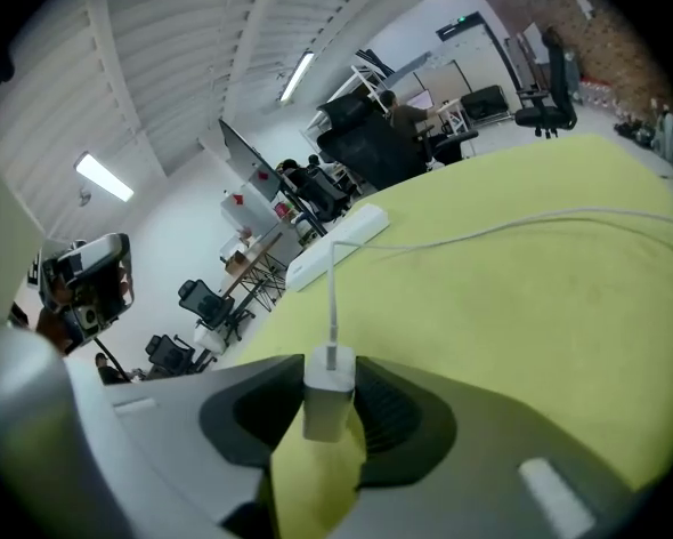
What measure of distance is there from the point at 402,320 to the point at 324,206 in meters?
1.93

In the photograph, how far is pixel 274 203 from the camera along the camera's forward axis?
2.86m

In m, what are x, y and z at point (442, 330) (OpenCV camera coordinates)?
(0.085, 0.049, 0.122)

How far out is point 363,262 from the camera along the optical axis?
0.26 m

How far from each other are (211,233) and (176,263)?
2.523 feet

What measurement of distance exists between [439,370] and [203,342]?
2.92 meters

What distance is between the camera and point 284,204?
261.8 centimetres

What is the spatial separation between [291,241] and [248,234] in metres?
0.91

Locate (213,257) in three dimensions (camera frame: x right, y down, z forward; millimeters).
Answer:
(-2079, -205, 2557)

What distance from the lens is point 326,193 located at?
1.80 m

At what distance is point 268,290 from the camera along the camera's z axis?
2.68m

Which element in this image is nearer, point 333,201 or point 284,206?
point 333,201

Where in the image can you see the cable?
(331, 287)

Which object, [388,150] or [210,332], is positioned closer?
[388,150]

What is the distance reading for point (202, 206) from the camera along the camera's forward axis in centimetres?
236.4

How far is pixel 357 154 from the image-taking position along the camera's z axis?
716mm

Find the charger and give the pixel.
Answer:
(327,401)

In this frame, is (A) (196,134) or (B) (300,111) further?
(B) (300,111)

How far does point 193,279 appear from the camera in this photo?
7.739 feet
